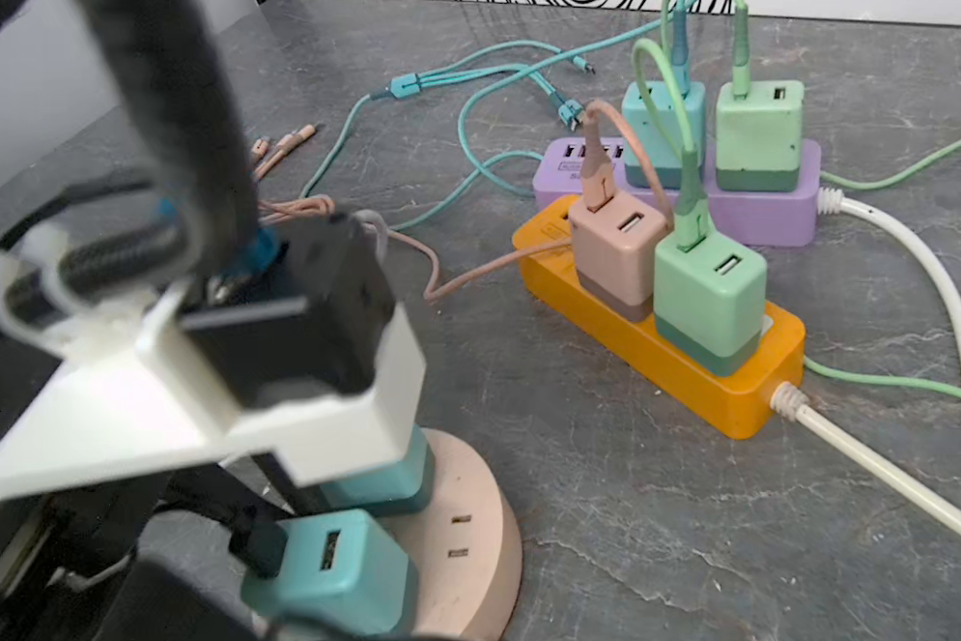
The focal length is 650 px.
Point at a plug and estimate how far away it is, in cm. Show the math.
Pixel: (762, 114)
Edge pixels: (715, 134), (802, 136)
Span in pixels = √((802 − 715)² + (136 − 134)²) = 87 px
Real span ≈ 4.1 cm
Depth = focal length × real span / span in pixels = 650 × 4.1 / 87 = 30.6 cm
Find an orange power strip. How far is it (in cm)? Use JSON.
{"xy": [729, 399], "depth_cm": 26.6}
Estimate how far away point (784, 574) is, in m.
0.244
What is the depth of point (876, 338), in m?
0.302
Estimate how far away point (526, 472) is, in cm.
29.2
